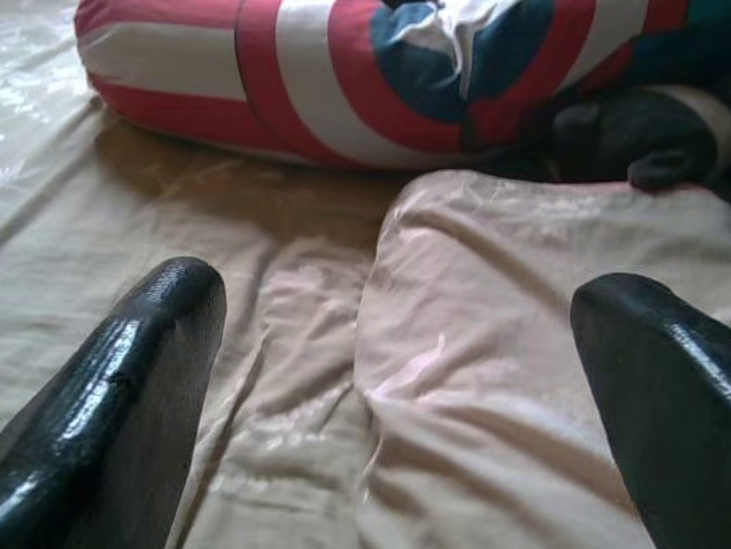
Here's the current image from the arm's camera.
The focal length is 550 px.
The scene depth at the spot at 382,251 is 536 millimeters.
The scene depth at the spot at 156,19 is 607 millimeters.
The scene depth at the spot at 239,148 is 679 millimeters.
The scene depth at the spot at 550,377 is 380 millimeters.
The scene depth at the spot at 389,247 is 531 millimeters.
The scene depth at the spot at 164,199 is 642 millimeters.
